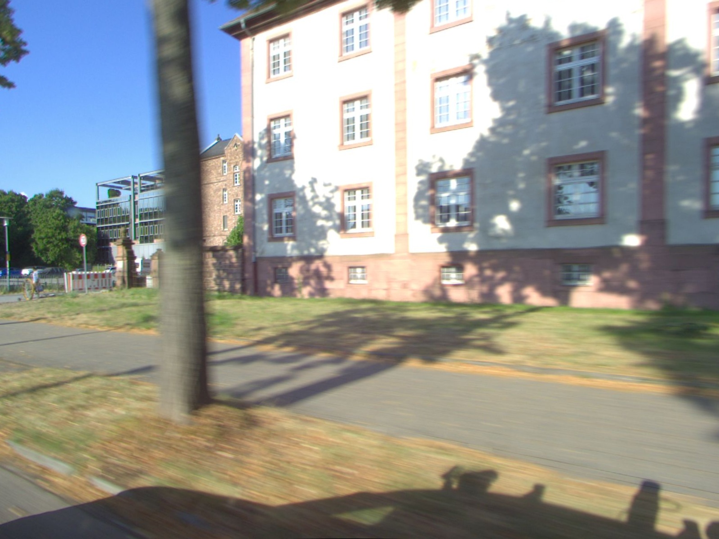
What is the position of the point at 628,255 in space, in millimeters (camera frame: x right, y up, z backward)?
(7499, 373, -12556)

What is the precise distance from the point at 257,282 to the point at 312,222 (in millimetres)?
3851

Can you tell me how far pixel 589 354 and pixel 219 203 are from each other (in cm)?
6450

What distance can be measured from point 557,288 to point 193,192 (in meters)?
12.3

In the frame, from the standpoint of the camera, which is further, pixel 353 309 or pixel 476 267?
pixel 476 267

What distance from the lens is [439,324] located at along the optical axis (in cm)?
887

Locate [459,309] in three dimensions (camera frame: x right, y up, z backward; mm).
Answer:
(2640, -1015, -11755)

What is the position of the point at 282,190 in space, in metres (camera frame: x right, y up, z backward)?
(-3.31, 3.24, -18.88)

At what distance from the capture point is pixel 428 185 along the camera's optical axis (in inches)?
613

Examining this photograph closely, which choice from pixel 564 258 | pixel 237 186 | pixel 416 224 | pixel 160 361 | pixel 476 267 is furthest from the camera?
pixel 237 186

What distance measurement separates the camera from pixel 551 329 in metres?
8.12

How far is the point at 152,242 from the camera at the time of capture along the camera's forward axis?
73.6 metres

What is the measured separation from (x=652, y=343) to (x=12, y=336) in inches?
474

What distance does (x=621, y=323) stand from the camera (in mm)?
8717

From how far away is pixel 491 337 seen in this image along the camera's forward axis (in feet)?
24.7

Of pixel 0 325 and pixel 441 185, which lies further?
pixel 441 185

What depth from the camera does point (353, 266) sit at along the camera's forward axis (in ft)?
56.3

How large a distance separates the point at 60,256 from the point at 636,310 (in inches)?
3342

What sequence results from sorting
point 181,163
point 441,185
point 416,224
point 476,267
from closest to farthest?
point 181,163 → point 476,267 → point 416,224 → point 441,185

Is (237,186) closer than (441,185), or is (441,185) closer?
(441,185)

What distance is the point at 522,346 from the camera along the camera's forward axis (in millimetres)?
6868

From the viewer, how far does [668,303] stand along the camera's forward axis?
39.8 feet

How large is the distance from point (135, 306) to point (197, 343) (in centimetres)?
1158
